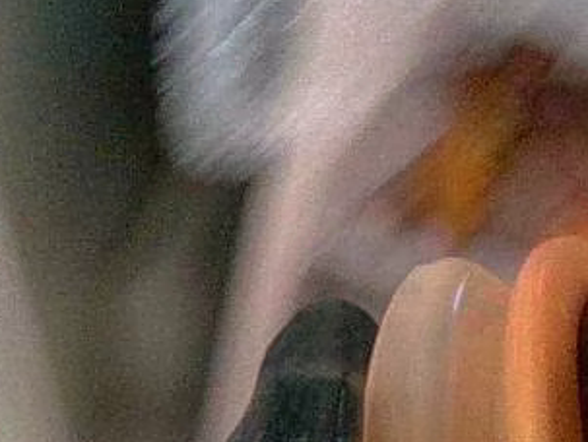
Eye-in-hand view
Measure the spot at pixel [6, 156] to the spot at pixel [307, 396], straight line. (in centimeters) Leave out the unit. 32.9
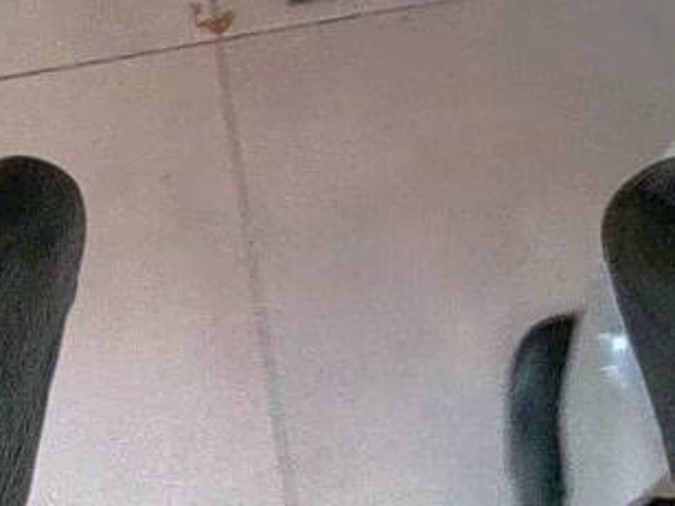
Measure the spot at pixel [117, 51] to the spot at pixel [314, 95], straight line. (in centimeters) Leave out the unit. 12.8
